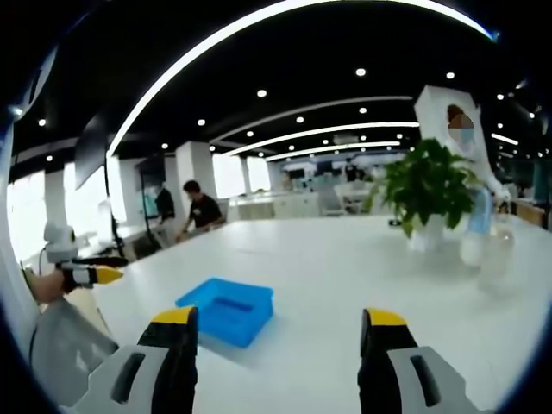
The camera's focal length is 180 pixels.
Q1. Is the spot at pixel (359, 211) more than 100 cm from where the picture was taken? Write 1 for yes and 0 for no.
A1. 1

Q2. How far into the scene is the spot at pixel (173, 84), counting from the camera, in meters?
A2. Around 1.783 m

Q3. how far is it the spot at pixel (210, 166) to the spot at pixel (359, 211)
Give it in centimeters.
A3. Around 349.1 cm

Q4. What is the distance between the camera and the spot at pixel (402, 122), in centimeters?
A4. Around 339.3 cm

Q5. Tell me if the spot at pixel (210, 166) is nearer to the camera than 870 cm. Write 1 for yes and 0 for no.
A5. 1

